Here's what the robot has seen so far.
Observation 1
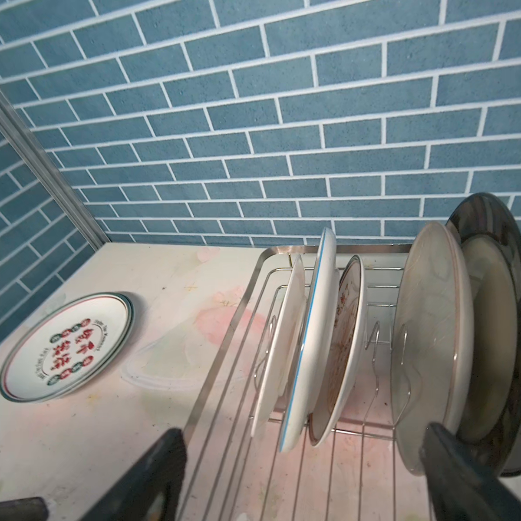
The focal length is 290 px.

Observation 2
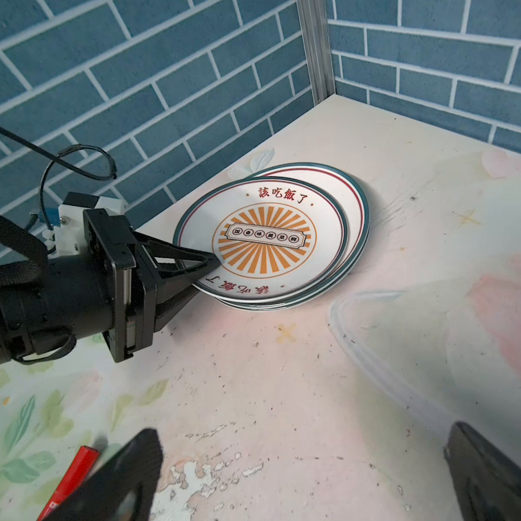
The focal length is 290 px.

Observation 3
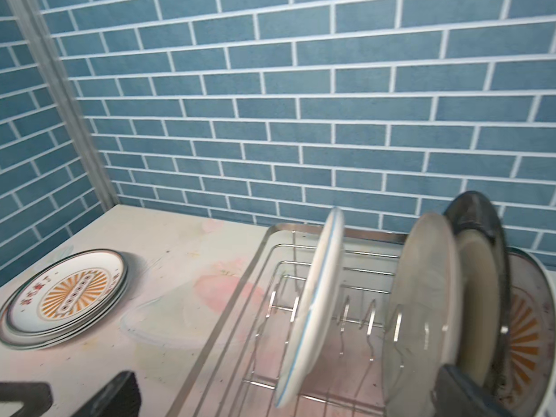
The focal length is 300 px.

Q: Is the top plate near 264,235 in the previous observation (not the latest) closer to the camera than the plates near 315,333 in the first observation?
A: no
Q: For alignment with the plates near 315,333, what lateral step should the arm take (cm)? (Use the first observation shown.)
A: right: 1.4
